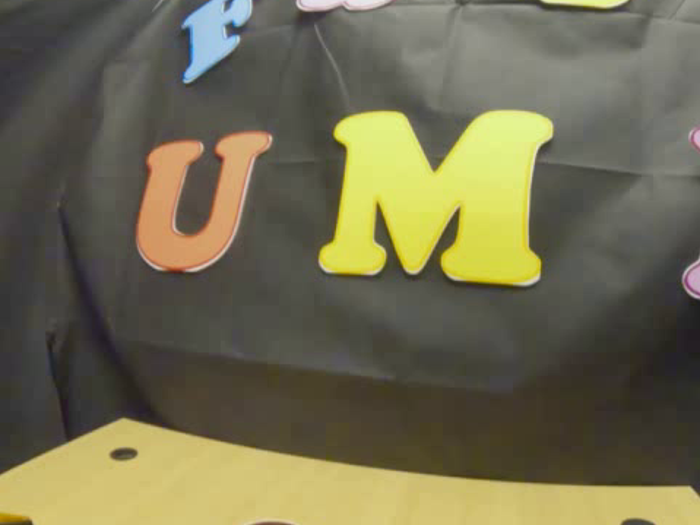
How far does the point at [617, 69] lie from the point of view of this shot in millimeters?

651 mm

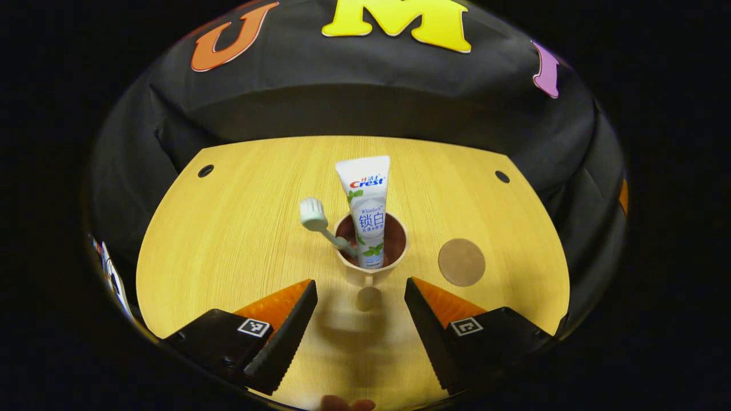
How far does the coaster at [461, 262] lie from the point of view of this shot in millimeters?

251 mm

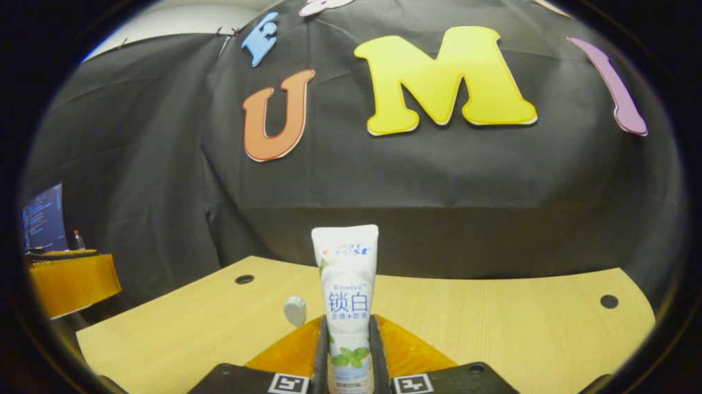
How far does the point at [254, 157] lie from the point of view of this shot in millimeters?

600 mm

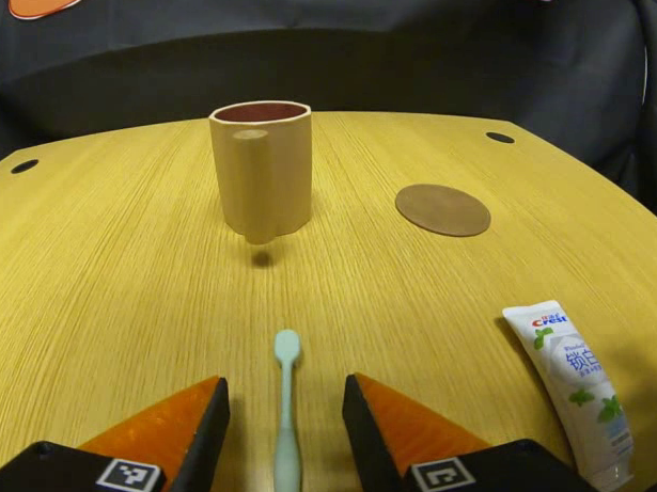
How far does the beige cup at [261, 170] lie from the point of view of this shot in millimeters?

191 mm

